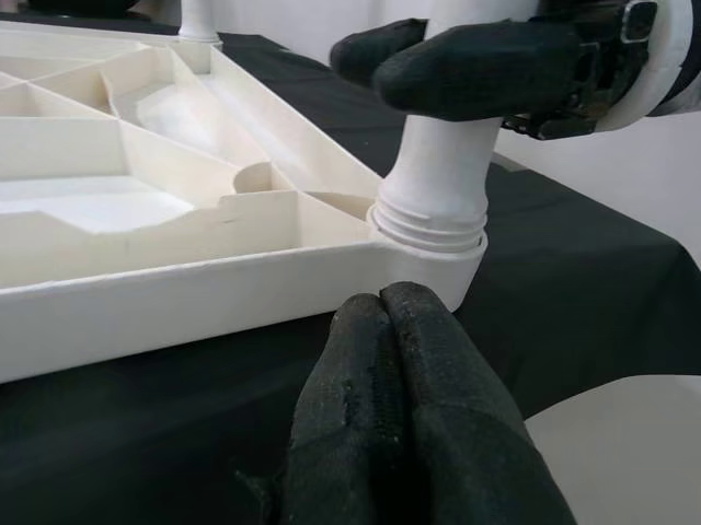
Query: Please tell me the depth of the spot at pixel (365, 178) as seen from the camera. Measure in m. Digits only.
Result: 0.233
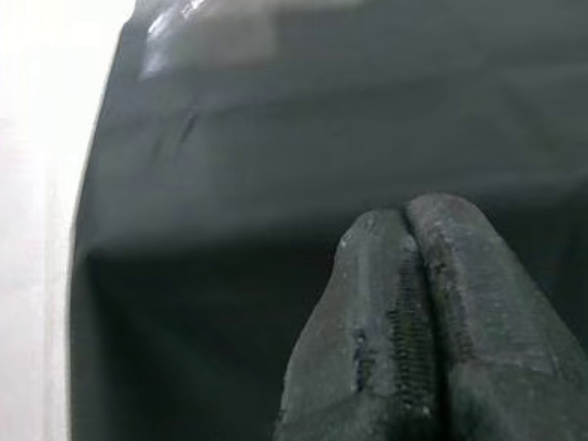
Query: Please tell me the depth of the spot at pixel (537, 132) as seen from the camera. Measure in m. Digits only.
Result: 0.294
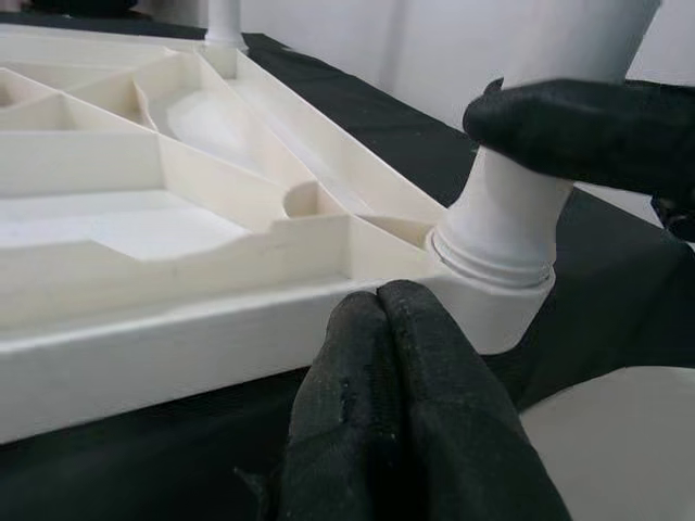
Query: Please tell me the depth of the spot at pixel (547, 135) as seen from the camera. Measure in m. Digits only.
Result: 0.124
